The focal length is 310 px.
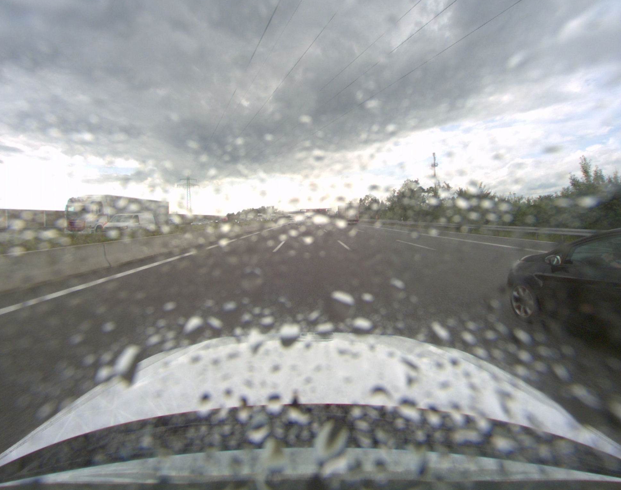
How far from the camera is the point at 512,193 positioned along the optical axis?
117 feet

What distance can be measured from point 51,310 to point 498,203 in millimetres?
41527

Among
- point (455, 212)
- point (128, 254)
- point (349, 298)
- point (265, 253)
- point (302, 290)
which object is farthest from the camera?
point (455, 212)

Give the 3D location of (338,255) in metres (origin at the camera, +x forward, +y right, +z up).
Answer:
(12.39, 1.09, -0.37)

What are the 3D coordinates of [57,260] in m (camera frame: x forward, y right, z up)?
(7.98, -6.55, -0.39)

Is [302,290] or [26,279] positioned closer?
[302,290]

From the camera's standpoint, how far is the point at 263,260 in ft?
36.4

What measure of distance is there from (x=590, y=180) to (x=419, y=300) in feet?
71.5

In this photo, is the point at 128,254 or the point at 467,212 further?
the point at 467,212

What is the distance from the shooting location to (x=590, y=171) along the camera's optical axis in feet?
65.1

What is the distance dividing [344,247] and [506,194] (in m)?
30.6

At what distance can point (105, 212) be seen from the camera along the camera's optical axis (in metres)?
30.3

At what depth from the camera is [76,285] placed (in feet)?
23.7

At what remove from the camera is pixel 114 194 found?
31.4 m

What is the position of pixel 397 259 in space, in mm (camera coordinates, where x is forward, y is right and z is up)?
(10927, 2981, -465)

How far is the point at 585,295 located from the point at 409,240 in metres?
16.3

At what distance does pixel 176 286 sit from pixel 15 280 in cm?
344

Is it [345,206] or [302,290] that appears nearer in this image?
[302,290]

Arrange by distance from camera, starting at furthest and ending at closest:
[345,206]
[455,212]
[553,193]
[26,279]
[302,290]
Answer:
[345,206], [455,212], [553,193], [26,279], [302,290]

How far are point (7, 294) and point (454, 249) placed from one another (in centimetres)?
1487

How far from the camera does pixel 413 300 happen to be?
5.74m

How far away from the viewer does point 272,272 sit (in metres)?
8.90

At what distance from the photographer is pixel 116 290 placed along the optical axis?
675 cm
